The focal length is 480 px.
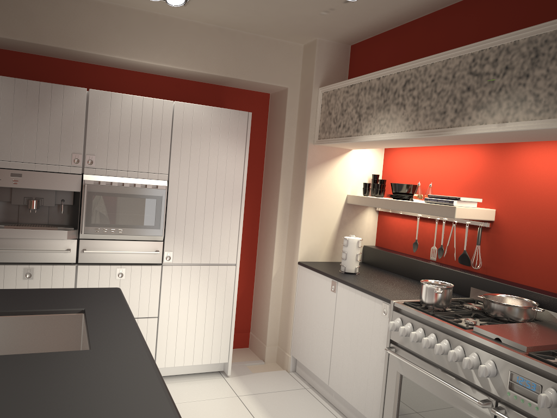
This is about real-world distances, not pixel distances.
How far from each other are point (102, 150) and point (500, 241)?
9.64ft

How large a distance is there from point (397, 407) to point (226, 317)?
162 centimetres

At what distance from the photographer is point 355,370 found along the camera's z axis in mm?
3457

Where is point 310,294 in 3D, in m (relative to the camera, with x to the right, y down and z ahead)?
(0.27, 0.75, 4.13)

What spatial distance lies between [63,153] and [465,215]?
287 centimetres

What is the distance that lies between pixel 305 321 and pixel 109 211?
1869 mm

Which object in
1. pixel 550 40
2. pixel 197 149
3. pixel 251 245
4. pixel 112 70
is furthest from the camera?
pixel 251 245

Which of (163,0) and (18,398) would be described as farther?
(163,0)

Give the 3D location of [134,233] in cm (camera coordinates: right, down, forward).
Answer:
(-110, 21, 369)

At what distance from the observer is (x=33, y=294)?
248cm

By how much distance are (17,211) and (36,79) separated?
3.87ft

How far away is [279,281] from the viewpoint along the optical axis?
15.1 ft

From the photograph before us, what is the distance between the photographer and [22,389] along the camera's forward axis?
4.73ft

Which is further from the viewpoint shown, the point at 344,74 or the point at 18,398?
the point at 344,74

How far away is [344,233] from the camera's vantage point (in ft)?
14.9

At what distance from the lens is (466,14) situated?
10.3ft

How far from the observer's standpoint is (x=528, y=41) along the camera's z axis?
7.82ft

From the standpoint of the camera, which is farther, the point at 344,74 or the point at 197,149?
the point at 344,74

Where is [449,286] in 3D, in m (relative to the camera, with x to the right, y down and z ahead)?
(1.08, 0.51, 3.04)

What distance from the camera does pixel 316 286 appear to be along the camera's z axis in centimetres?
403

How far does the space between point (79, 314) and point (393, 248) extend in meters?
2.94

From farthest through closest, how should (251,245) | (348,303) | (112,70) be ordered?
1. (251,245)
2. (112,70)
3. (348,303)

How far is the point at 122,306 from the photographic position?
2394mm
